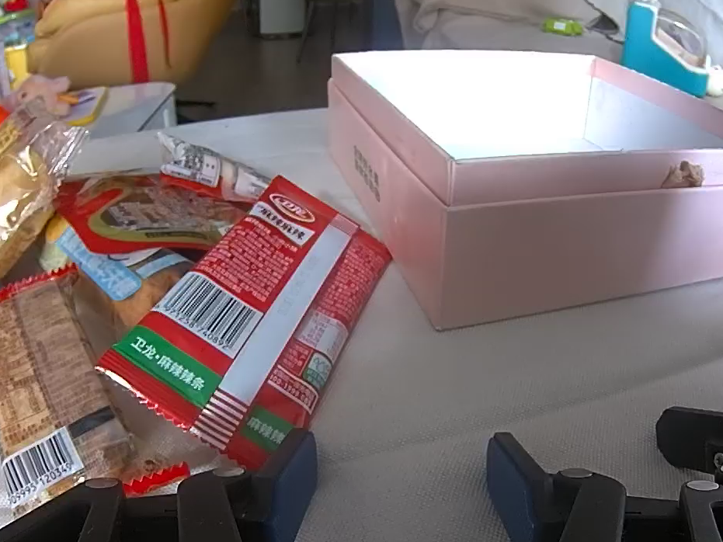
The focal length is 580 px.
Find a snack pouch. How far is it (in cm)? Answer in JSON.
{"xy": [238, 352], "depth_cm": 17.1}
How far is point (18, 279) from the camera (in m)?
0.213
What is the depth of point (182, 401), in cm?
15.4
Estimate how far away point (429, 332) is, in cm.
21.6
